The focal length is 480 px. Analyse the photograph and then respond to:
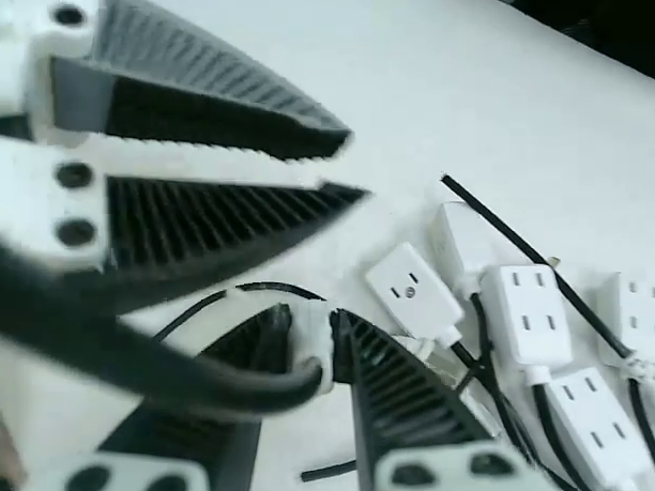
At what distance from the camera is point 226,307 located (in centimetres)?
25.2

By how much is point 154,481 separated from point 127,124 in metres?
0.067

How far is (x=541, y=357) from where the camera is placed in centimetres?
22.5

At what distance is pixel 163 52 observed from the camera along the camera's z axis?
0.100 metres

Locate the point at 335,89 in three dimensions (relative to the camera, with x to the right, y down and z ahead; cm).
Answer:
(0.6, -11.7, 36.3)

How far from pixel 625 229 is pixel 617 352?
0.100 meters

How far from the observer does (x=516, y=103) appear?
0.370m

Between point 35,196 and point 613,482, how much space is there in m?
0.236

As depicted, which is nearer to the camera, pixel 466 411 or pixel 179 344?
pixel 466 411

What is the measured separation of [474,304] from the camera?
24.9 cm

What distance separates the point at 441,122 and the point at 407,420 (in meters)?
0.297

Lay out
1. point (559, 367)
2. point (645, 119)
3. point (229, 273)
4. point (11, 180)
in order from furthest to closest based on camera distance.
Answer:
1. point (645, 119)
2. point (559, 367)
3. point (229, 273)
4. point (11, 180)

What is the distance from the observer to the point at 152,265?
8.5 cm

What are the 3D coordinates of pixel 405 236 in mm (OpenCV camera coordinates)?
(46, -5, 288)

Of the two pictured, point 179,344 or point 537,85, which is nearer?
point 179,344

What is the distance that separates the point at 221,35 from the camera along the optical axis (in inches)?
15.38

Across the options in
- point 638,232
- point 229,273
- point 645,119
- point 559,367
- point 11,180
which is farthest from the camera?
point 645,119

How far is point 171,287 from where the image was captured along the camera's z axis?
8.7 centimetres

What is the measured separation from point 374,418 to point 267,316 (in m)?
0.045

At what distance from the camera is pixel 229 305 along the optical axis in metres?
0.252

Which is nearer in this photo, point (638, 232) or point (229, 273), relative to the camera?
point (229, 273)

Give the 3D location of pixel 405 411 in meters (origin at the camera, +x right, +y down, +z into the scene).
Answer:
(0.015, 0.031, 0.091)

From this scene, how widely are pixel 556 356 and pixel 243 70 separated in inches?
7.65
